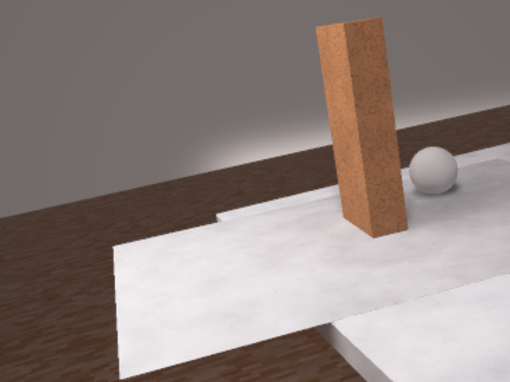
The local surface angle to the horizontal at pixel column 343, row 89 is 90 deg.
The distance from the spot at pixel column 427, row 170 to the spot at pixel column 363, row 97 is 194 millimetres.
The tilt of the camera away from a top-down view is 77 deg.
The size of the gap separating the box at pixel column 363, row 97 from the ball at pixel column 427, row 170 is 67 millimetres.
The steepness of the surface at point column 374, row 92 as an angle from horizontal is 90 deg.
